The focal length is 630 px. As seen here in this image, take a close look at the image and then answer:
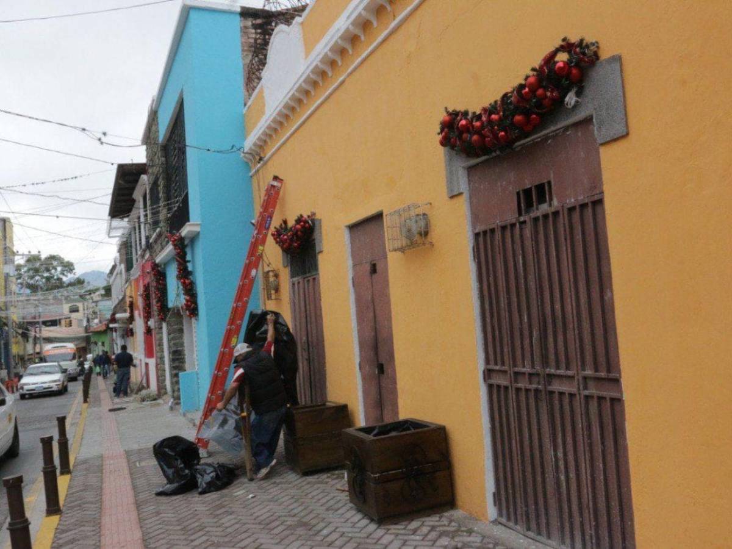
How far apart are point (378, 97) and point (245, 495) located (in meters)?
4.47

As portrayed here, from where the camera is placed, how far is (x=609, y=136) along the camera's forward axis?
12.2 ft

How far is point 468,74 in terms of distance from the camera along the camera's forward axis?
510 cm

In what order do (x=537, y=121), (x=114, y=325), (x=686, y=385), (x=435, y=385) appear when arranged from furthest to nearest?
(x=114, y=325) → (x=435, y=385) → (x=537, y=121) → (x=686, y=385)

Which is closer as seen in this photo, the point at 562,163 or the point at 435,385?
the point at 562,163

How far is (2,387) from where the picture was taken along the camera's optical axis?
10.1 m

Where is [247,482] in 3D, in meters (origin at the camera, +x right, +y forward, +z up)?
(-1.36, 7.32, -2.40)

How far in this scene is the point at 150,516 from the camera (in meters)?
6.48

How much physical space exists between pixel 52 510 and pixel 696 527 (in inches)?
252

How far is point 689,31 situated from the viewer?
3207 millimetres

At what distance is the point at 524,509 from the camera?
469 centimetres

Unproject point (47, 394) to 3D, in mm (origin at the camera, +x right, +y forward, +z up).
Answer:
(-13286, 26516, -5006)

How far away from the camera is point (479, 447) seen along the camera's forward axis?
5.18 metres

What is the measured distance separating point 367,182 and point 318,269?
200 centimetres

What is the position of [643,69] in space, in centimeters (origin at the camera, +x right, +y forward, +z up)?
(152, 349, 112)

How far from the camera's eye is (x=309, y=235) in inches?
346

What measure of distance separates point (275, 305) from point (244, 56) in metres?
4.97

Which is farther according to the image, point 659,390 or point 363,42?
point 363,42

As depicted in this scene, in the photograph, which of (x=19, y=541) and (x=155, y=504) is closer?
(x=19, y=541)

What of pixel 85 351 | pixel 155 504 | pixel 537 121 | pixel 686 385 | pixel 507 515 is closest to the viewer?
pixel 686 385

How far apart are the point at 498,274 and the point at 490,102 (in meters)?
1.31

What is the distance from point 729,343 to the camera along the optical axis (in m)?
3.06

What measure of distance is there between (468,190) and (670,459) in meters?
2.60
